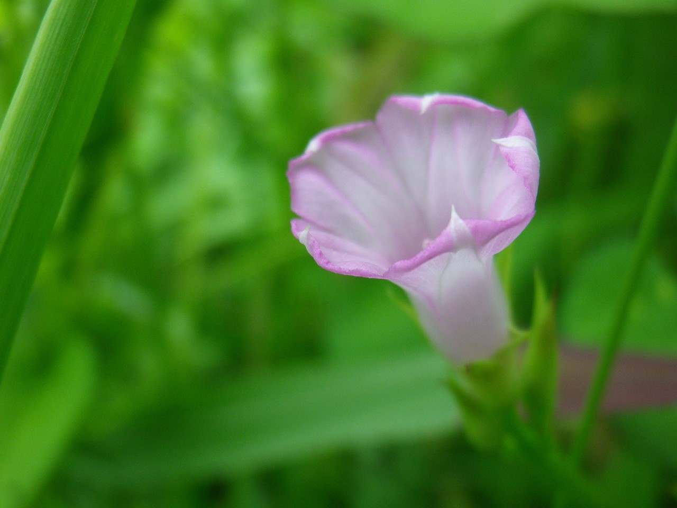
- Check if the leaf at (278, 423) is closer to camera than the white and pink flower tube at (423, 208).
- no
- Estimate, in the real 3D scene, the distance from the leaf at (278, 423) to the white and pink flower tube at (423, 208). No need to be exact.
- 4cm
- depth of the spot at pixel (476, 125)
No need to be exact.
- 7cm
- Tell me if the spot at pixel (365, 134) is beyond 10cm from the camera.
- no
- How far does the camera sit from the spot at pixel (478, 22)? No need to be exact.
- 9cm
